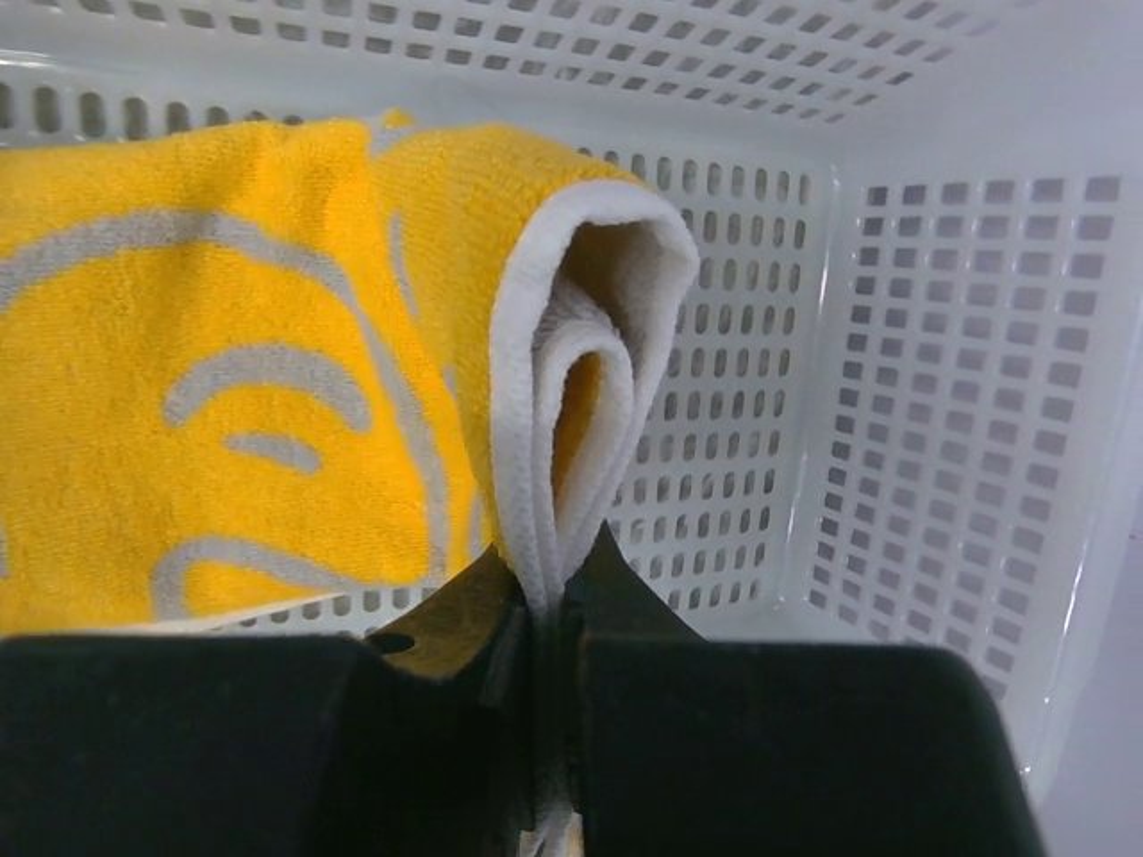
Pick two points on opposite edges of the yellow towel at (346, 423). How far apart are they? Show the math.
Physical span ≈ 12.5 cm
Endpoints: (330, 123), (355, 586)
Apparent span = √((355 - 330)² + (586 - 123)²) = 464 px
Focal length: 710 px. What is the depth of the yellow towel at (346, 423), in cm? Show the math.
Distance = focal length × physical span / apparent span = 710 × 12.5 / 464 = 19.1 cm
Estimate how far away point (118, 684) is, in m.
0.03
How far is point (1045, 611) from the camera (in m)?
0.21
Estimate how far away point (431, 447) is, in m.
0.19
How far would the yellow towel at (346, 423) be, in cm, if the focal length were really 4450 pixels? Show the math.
Distance = focal length × physical span / apparent span = 4450 × 12.5 / 464 = 119.9 cm
